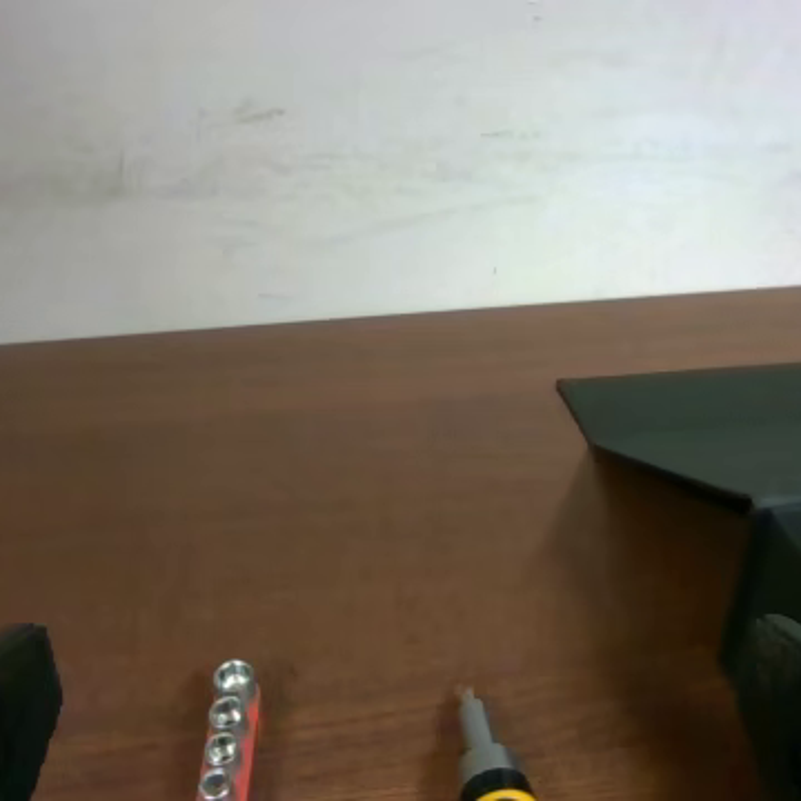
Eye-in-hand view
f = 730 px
Query: Lateral offset, tool tip to the screwdriver?
Result: right 33 millimeters
Query: How far is the screwdriver from me, looking through this camera?
Result: 242 millimeters
